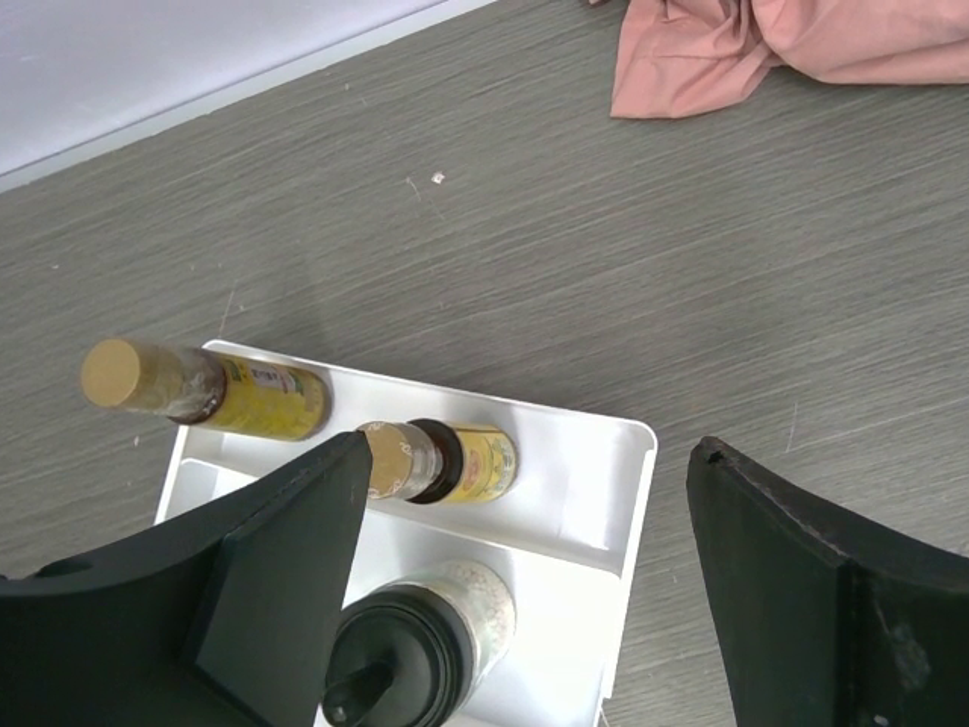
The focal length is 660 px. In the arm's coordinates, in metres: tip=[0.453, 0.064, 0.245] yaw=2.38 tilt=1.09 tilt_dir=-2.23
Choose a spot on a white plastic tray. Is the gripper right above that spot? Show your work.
White plastic tray: at (554, 533)
Where the gripper would land: (607, 484)
Offset right in the image ≈ -0.030 m
Offset up in the image ≈ -0.028 m
Image right, in the arm's axes = (cos(yaw), sin(yaw)) = (cos(2.38), sin(2.38)) = (-0.724, 0.690)
Image up, in the arm's axes = (-sin(yaw), cos(yaw)) = (-0.690, -0.724)
Move = offset right * image right + offset up * image up = -0.030 * (-0.724, 0.690) + (-0.028) * (-0.690, -0.724) = (0.041, 0.000) m
Goal = tip + move = (0.453, 0.064) + (0.041, 0.000) = (0.494, 0.064) m
Length of the move = sqrt(0.041^2 + 0.000^2) = 0.041 m
Lined up (within 0.02 m)? 0.041 >= 0.02, so no
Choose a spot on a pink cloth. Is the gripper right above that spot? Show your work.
Pink cloth: at (701, 46)
Where the gripper would land: (607, 484)
Offset right in the image ≈ 0.064 m
Offset up in the image ≈ 0.243 m
Image right, in the arm's axes = (cos(yaw), sin(yaw)) = (cos(2.38), sin(2.38)) = (-0.724, 0.690)
Image up, in the arm's axes = (-sin(yaw), cos(yaw)) = (-0.690, -0.724)
Move = offset right * image right + offset up * image up = 0.064 * (-0.724, 0.690) + 0.243 * (-0.690, -0.724) = (-0.214, -0.132) m
Goal = tip + move = (0.453, 0.064) + (-0.214, -0.132) = (0.239, -0.068) m
Length of the move = sqrt((-0.214)^2 + (-0.132)^2) = 0.251 m
Lined up (within 0.02 m)? 0.251 >= 0.02, so no
